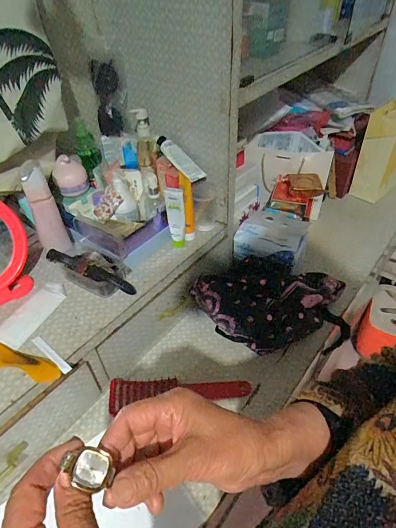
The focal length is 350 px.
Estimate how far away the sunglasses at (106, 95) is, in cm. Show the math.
Edge pixels: (102, 61), (114, 136)
Physical span ≈ 15.2 cm
Apparent span = √((114 - 102)² + (136 - 61)²) = 76 px
Distance = focal length · physical span / apparent span = 350 · 15.2 / 76 = 70.0 cm
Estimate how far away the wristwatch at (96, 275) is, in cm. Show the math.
Edge pixels: (47, 252), (136, 290)
Physical span ≈ 17.5 cm
Apparent span = √((136 - 47)² + (290 - 252)²) = 97 px
Distance = focal length · physical span / apparent span = 350 · 17.5 / 97 = 63.1 cm
